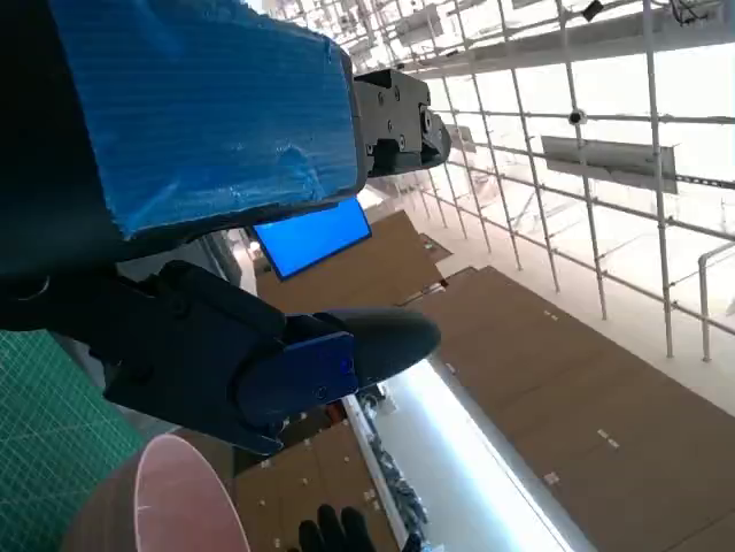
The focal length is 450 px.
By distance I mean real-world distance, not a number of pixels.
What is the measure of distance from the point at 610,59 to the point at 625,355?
1.709m

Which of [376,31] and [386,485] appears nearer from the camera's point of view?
[386,485]

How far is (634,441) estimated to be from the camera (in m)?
2.029

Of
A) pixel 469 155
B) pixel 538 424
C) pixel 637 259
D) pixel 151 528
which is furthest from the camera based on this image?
pixel 469 155

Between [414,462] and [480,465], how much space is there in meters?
0.422

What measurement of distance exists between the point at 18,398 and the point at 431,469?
2.638 m

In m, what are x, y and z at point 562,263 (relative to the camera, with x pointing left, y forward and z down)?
(-1.659, 3.790, -0.127)

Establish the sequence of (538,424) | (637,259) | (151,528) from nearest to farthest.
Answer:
(151,528)
(538,424)
(637,259)

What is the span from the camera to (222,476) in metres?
2.886

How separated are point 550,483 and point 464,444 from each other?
0.788 m

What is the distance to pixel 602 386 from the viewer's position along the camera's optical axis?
2.349 metres

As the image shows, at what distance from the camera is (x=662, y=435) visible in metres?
2.003

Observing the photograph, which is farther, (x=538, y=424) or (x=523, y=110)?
(x=523, y=110)

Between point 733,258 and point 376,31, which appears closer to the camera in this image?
point 733,258

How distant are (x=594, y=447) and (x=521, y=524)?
519 millimetres

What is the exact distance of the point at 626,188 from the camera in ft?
9.668

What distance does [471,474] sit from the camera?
8.375ft

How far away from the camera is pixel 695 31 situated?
2.016m

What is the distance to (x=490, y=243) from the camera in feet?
14.743

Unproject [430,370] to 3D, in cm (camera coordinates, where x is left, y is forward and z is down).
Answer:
(-45.9, 320.6, 65.3)

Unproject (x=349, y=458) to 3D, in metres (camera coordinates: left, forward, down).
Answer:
(0.096, 2.739, 1.091)

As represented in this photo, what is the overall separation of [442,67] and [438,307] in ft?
7.341

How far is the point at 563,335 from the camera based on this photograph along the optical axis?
278.9 cm
